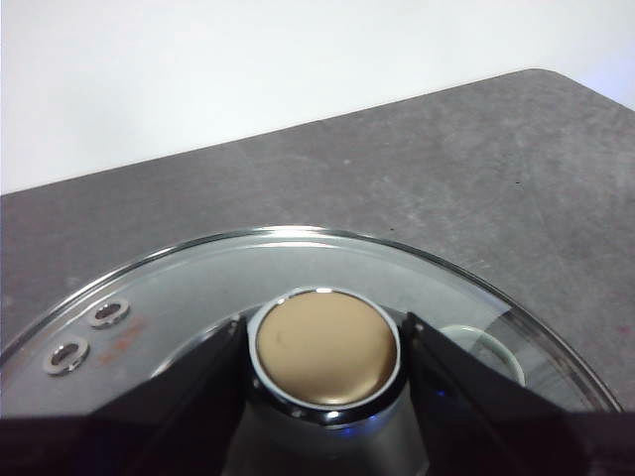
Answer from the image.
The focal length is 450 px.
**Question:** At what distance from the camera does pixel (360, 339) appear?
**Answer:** Roughly 11.4 cm.

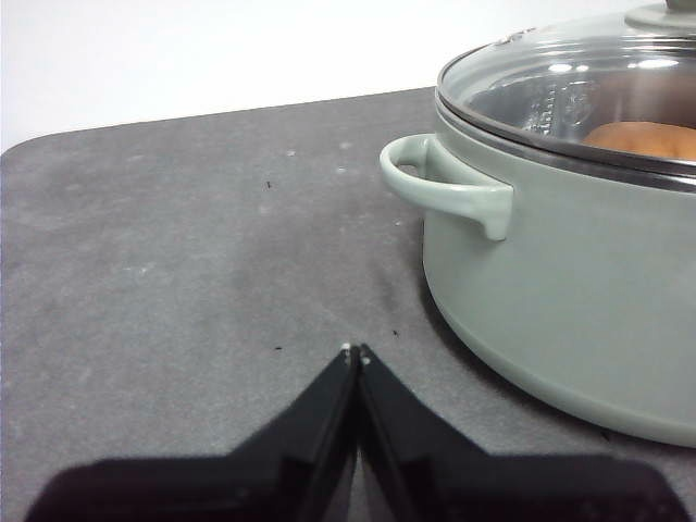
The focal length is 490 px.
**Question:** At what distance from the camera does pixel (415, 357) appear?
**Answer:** Roughly 28.7 cm.

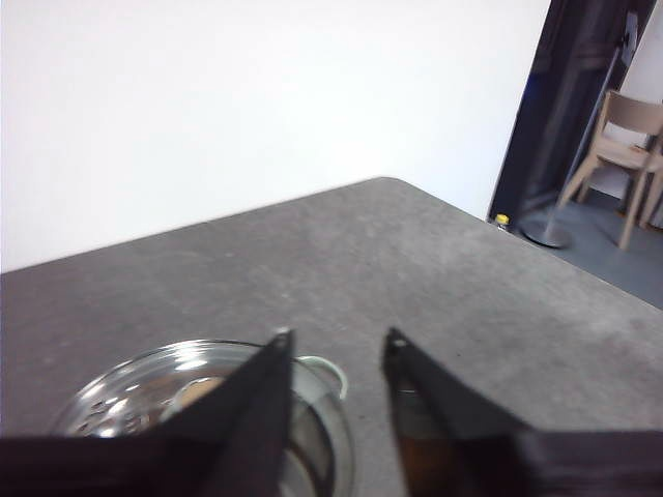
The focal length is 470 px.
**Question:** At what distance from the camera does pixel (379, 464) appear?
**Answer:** Roughly 52.0 cm.

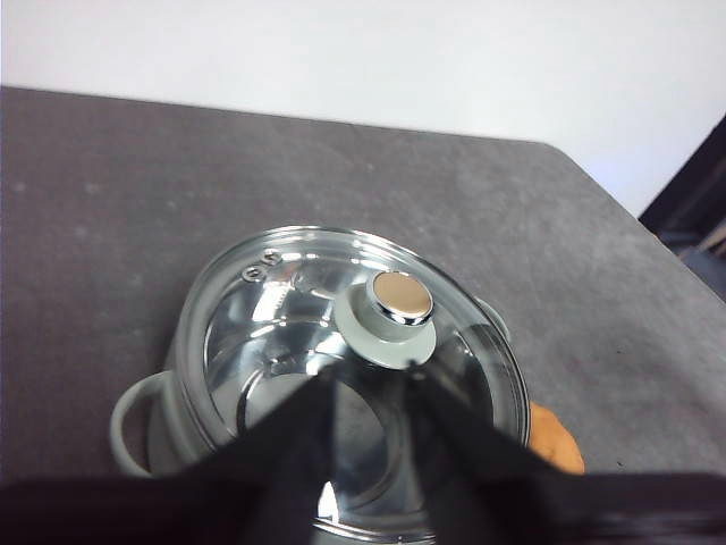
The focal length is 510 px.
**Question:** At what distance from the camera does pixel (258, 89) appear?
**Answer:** Roughly 76.5 cm.

